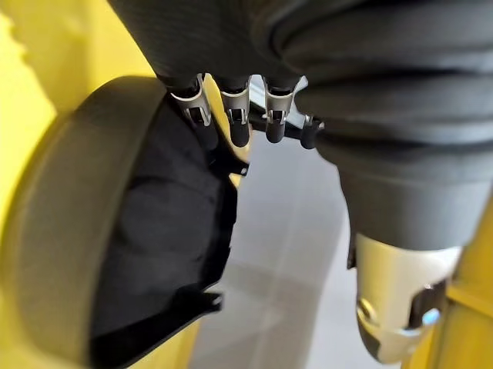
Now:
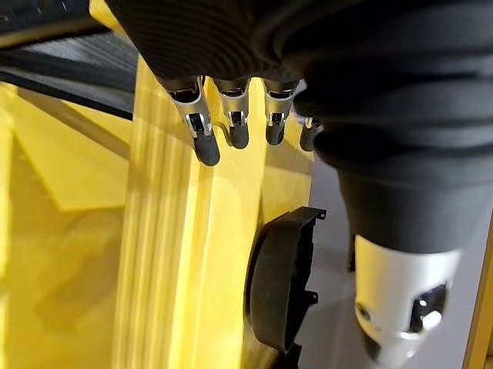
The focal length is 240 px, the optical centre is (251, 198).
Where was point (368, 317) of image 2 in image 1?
on the gripper
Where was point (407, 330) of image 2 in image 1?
on the gripper
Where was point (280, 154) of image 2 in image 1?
hidden
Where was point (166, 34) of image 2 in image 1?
on the gripper
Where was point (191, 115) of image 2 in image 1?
on the gripper
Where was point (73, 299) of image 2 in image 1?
out of view
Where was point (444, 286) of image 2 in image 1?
on the gripper
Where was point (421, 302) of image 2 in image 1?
on the gripper
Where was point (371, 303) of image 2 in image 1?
on the gripper
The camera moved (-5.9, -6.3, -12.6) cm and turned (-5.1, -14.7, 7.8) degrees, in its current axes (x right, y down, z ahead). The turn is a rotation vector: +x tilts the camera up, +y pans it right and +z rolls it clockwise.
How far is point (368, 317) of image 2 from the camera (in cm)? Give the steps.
Same point in image 1: it moves with the camera, so can't triangulate
Depth ≈ 7.0 cm
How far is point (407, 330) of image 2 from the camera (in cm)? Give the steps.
Same point in image 1: it moves with the camera, so can't triangulate
Depth ≈ 6.5 cm
